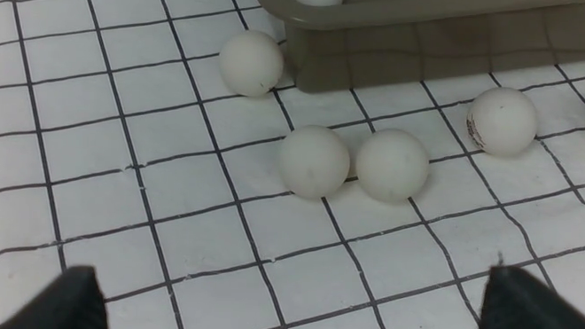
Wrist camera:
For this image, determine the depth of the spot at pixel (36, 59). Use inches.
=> 19.6
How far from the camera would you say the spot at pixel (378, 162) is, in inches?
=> 17.2
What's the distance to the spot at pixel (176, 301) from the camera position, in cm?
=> 40.2
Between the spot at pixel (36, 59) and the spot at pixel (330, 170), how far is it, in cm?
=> 20.5
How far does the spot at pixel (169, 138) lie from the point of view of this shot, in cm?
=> 46.8
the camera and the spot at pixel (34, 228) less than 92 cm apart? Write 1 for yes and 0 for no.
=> 1
